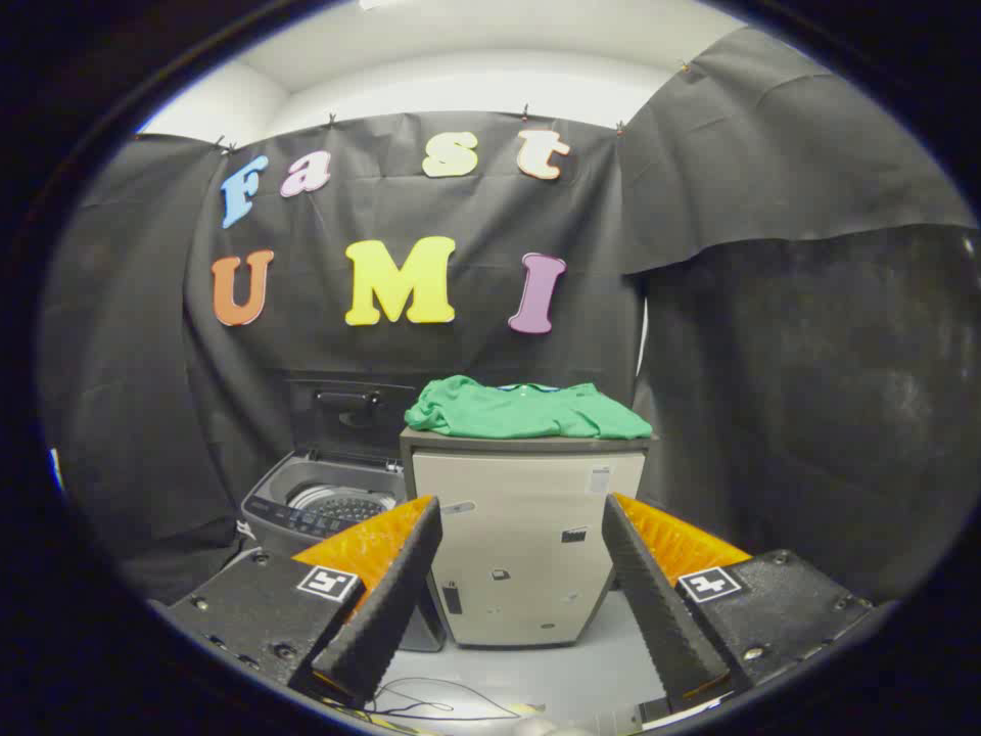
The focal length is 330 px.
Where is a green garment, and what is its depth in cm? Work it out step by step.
Pixel: (462, 410)
Endpoints: (416, 403), (640, 417)
Size in the image = √((640 - 416)² + (417 - 403)²) = 224 px
Actual size ≈ 36.8 cm
Distance from the camera = focal length × actual size / size in the image = 330 × 36.8 / 224 = 54.2 cm
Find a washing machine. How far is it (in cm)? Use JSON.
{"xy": [335, 484], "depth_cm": 67.7}
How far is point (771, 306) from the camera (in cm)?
51.5
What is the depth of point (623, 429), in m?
0.466
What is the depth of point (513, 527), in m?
0.456
